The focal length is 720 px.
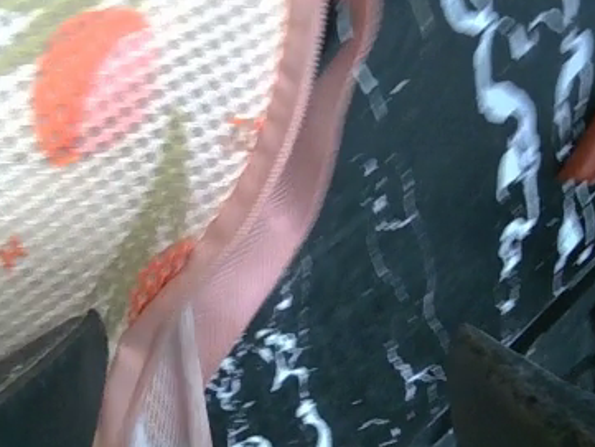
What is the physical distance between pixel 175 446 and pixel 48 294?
5.4cm

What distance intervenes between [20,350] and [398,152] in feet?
0.45

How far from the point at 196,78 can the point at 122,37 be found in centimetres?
1.7

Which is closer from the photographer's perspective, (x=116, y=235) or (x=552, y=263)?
(x=116, y=235)

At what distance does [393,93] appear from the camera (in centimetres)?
21.6

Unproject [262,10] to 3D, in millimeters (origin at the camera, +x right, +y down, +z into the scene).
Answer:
(-7, -41, 139)

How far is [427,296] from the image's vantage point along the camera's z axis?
25.5 cm

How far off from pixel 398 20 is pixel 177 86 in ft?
0.31

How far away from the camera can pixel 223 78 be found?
0.464 feet

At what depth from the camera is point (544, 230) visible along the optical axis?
11.56 inches

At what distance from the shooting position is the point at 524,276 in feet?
0.97

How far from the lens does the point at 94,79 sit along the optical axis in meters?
0.13

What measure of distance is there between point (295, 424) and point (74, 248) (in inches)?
4.66

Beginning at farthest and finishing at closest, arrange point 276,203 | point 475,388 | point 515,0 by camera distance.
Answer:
point 515,0 > point 276,203 > point 475,388

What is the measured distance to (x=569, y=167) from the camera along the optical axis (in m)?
0.29

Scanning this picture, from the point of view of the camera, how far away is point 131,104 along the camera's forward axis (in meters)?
0.13

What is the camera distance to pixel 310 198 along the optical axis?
0.19 meters

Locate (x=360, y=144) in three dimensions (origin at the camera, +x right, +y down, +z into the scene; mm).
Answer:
(18, -23, 213)

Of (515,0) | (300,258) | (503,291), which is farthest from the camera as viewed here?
(503,291)

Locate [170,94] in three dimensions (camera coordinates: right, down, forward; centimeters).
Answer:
(-2.4, -2.4, 13.6)

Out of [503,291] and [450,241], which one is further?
[503,291]

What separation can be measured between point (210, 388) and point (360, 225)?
6.7 centimetres

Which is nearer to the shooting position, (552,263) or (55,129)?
(55,129)
